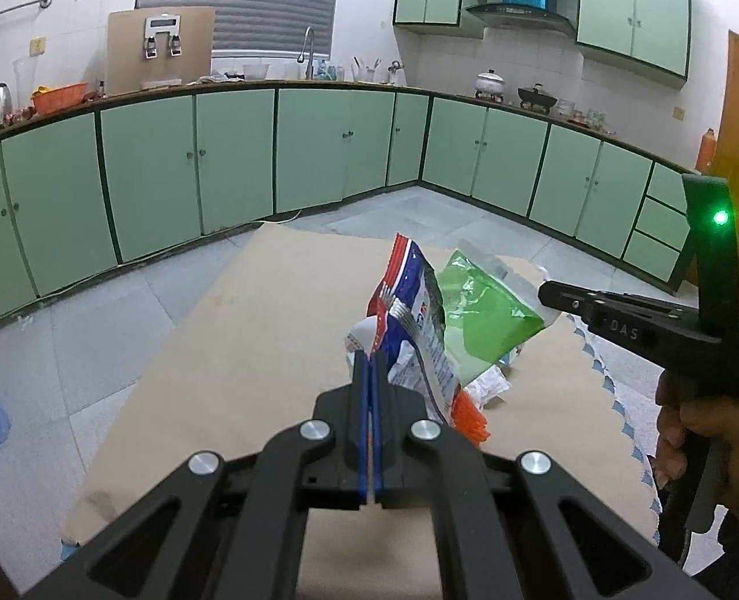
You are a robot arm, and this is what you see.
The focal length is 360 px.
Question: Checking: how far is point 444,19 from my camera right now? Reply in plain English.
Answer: The camera's distance to point 444,19 comes out to 2.056 m.

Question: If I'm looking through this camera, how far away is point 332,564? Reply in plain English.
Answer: Along the camera's viewing axis, point 332,564 is 0.218 m out.

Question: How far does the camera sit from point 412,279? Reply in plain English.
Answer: Along the camera's viewing axis, point 412,279 is 0.158 m out.

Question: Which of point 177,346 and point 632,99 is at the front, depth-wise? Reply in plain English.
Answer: Of point 632,99 and point 177,346, the one nearer the lens is point 177,346.

